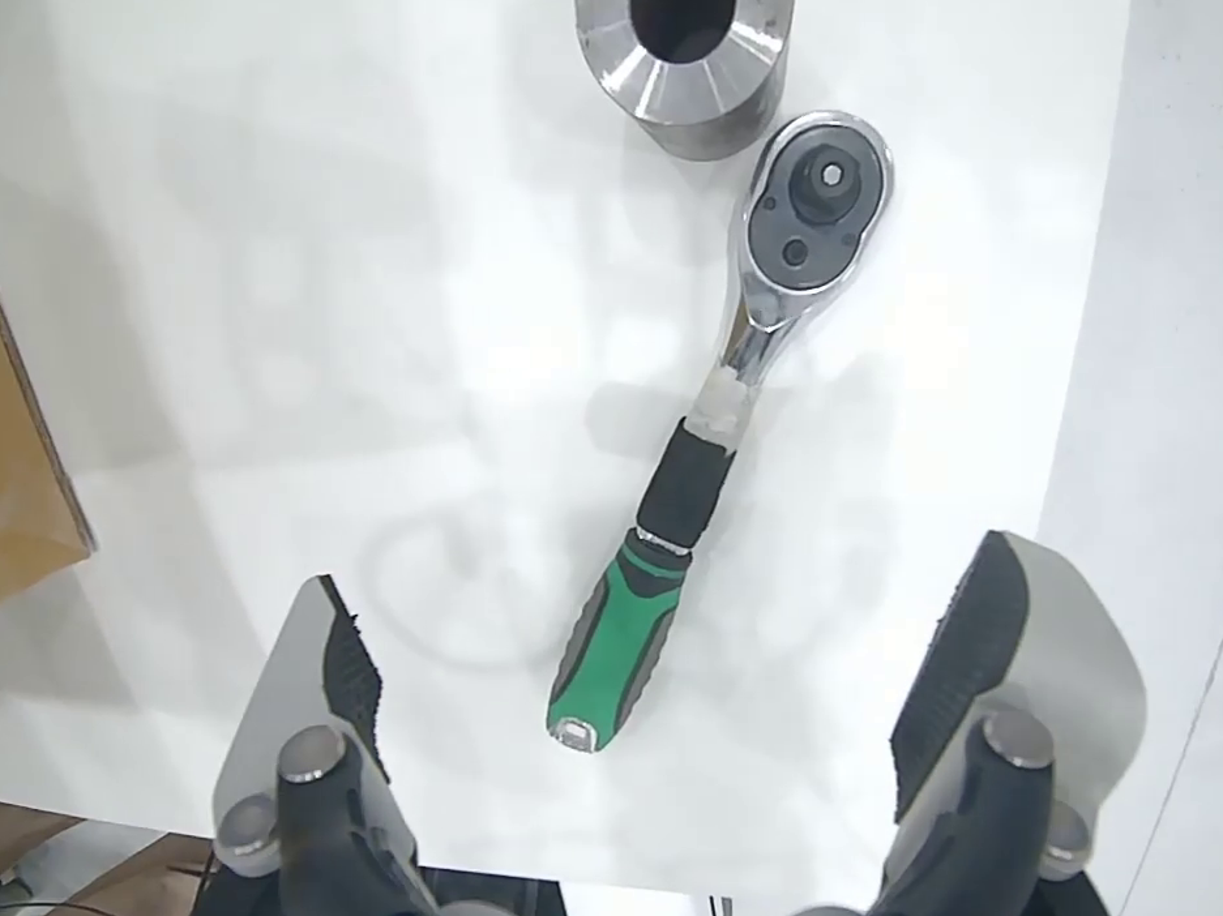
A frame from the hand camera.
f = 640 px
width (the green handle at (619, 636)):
1.1 inches.
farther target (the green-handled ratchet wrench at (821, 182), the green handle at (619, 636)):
The green handle.
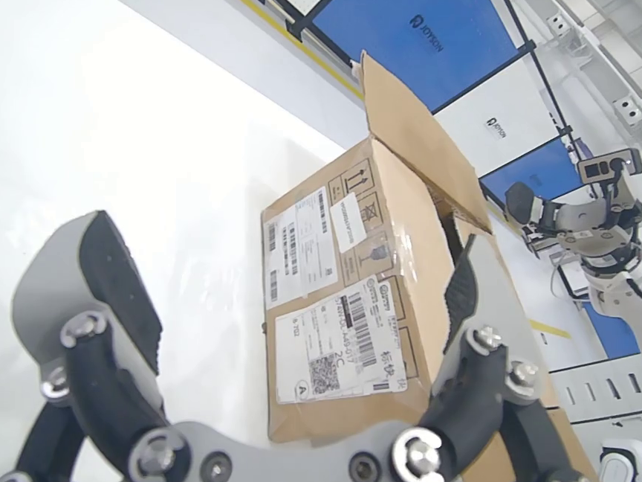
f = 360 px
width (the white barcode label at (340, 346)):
3.1 inches.
